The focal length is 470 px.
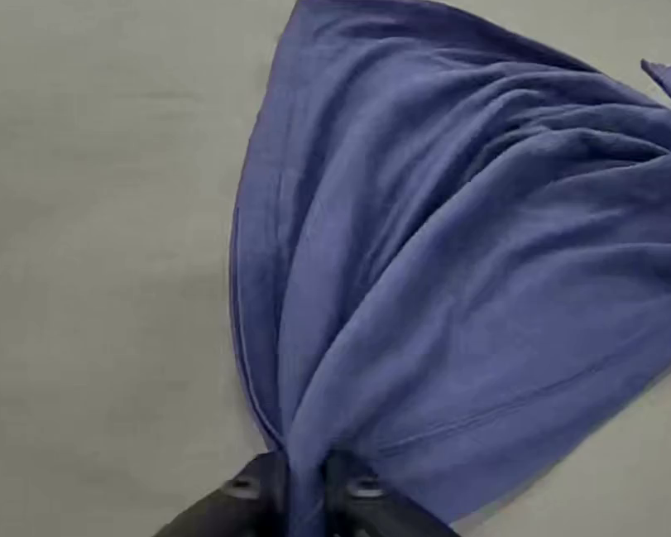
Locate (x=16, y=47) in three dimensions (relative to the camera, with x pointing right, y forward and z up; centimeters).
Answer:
(-26.2, 30.3, 18.3)

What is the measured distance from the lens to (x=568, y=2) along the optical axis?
0.537 metres

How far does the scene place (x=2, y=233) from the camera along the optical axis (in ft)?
0.625

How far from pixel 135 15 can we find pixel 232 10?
0.087 m

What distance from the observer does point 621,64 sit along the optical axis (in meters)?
0.424

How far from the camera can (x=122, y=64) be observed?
29.2cm

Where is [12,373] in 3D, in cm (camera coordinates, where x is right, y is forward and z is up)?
(-12.5, 15.2, -4.3)

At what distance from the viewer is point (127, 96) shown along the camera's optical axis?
0.878 ft

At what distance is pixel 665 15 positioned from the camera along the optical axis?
2.134ft

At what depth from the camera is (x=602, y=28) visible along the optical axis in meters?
0.493

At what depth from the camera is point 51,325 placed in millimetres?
168

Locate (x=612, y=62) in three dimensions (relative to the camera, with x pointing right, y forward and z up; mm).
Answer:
(301, 421, 215)

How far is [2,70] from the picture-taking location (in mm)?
279
